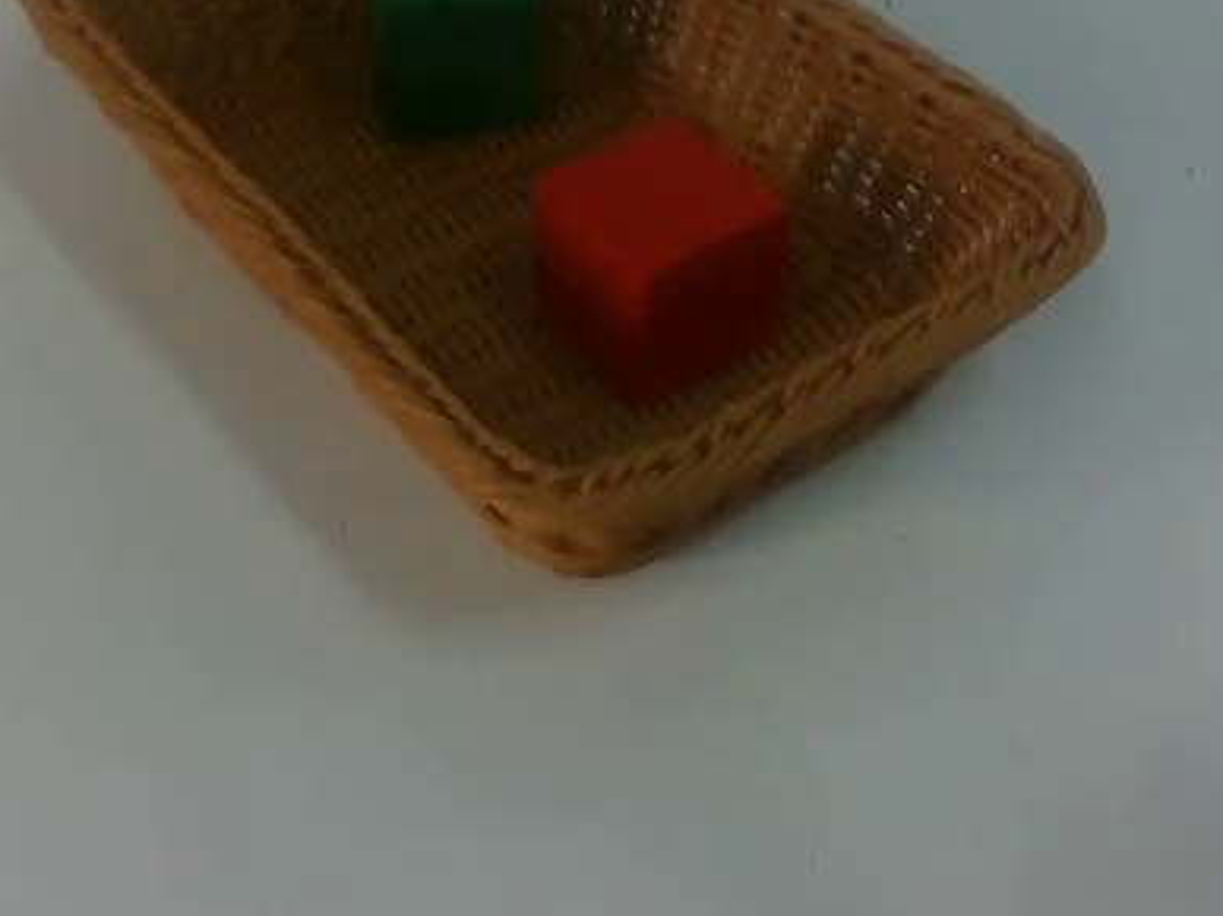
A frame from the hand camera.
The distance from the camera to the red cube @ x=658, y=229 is 50 cm.
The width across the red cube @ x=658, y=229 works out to 7 cm.
